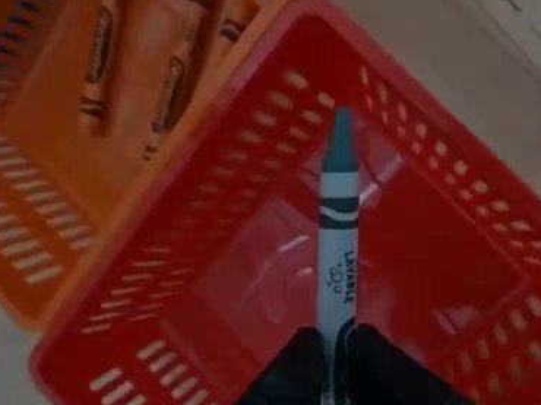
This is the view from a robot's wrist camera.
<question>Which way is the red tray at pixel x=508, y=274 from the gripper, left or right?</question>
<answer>right</answer>
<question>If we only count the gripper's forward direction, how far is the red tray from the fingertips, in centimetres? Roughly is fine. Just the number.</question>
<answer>5</answer>
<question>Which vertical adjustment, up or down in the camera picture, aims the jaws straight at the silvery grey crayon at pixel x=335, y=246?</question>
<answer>up</answer>
